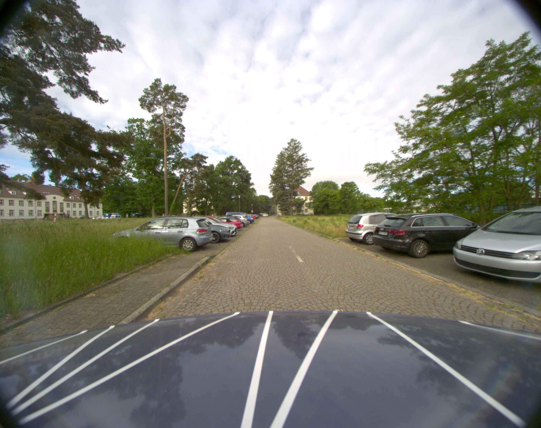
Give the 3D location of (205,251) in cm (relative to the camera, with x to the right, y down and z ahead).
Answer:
(-311, 165, 888)

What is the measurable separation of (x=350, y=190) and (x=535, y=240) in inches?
2421

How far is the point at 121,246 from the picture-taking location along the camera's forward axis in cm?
530

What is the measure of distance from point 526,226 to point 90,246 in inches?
428

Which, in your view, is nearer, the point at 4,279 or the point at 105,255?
the point at 4,279

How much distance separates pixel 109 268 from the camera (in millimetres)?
4533

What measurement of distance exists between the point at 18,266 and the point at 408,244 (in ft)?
30.5

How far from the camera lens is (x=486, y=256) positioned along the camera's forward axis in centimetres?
404

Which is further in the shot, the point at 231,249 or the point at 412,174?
the point at 412,174

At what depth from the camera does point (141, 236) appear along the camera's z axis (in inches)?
248

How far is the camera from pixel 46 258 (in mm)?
3348

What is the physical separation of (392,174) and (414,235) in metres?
8.08

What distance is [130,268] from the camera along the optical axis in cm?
487

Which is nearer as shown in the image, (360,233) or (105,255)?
(105,255)

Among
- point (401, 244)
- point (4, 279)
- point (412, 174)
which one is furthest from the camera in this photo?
point (412, 174)

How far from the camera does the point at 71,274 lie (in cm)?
381

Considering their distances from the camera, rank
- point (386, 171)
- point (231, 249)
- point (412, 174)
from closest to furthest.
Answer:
1. point (231, 249)
2. point (412, 174)
3. point (386, 171)

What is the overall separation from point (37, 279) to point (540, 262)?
9.07m

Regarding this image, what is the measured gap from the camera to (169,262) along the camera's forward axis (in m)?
6.32

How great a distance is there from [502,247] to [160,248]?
8.99m

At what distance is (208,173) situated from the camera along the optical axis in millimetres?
57280

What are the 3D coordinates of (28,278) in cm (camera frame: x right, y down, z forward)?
(-397, 101, 311)

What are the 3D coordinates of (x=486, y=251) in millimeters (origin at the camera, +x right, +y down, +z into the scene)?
(4632, 761, 4105)
